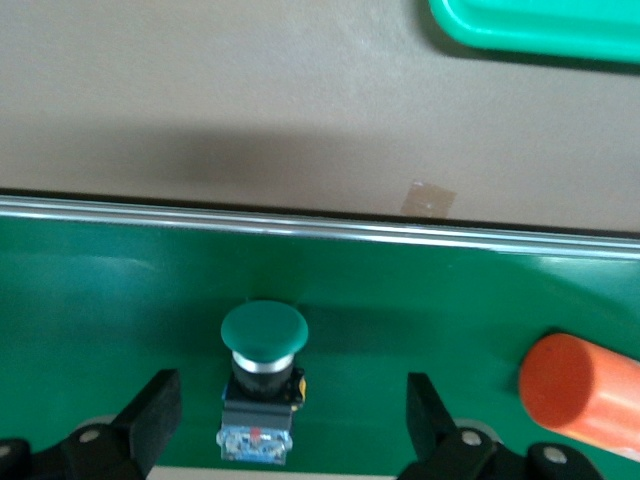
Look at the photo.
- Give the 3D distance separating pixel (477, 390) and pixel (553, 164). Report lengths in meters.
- About 0.142 meters
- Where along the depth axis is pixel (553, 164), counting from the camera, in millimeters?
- About 234 millimeters
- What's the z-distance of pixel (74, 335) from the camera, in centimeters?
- About 19.0 centimeters
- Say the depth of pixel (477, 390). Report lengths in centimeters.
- About 20.5 centimeters
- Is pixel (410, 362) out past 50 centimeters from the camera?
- No
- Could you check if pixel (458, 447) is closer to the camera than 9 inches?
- Yes
